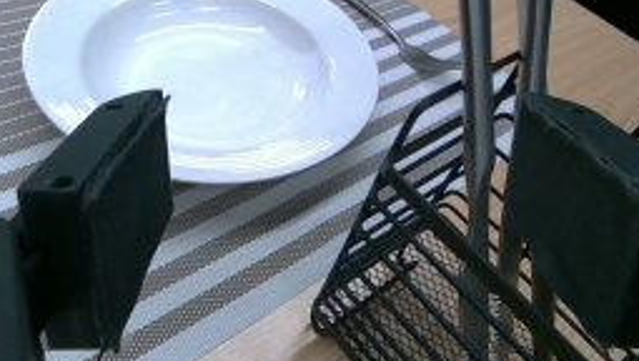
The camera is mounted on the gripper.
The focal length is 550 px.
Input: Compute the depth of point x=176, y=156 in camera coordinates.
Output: Looks like 0.277m.
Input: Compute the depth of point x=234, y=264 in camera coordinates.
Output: Looks like 0.278m.
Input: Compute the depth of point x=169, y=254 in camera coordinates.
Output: Looks like 0.273m.
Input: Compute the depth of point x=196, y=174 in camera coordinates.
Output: Looks like 0.264m.
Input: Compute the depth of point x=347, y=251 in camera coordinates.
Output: Looks like 0.230m.
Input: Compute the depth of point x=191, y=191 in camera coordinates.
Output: Looks like 0.300m.
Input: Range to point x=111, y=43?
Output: The camera is 0.336m from point x=111, y=43.
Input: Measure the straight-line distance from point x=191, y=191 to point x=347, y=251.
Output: Somewhere around 0.110m.
